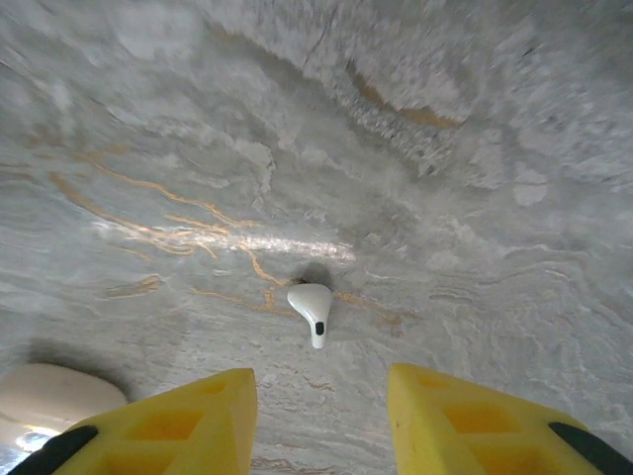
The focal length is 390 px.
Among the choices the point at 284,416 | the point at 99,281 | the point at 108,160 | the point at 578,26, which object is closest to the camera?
the point at 578,26

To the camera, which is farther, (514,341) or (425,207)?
(514,341)

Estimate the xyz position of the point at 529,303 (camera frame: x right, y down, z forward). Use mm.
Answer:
(84, 26, 152)

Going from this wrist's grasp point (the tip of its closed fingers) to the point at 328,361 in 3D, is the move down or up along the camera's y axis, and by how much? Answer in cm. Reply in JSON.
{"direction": "down", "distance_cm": 1.9}

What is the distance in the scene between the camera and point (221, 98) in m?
0.117

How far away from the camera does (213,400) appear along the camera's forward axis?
2.88 inches

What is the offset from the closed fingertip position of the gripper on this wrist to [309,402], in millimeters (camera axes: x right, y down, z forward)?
(-5, 42, 88)

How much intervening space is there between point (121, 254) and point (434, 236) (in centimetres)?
11.6

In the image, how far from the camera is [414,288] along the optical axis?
149 mm

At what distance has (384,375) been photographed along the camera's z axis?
0.565ft

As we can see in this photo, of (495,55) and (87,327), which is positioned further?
(87,327)

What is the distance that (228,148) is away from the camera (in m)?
0.124

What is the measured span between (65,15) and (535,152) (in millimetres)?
146

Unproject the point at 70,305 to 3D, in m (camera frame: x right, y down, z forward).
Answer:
(-0.101, 0.027, 0.156)

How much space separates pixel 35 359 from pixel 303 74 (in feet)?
0.555

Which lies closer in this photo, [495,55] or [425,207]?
[495,55]

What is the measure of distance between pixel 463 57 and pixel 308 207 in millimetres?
66

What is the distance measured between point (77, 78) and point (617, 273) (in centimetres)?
19.8

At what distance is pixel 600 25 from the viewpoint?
10.6cm

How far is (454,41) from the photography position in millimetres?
108

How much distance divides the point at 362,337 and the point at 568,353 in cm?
9.0

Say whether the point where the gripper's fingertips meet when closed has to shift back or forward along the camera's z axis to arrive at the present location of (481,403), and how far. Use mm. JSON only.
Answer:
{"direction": "back", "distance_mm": 23}

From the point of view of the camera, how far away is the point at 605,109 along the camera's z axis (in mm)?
117

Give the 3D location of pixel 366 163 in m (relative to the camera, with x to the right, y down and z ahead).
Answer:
(0.016, -0.024, 0.126)

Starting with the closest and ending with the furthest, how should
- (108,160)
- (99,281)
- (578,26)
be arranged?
(578,26) → (108,160) → (99,281)

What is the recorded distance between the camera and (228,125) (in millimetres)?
121

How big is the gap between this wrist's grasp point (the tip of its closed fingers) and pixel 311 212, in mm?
61
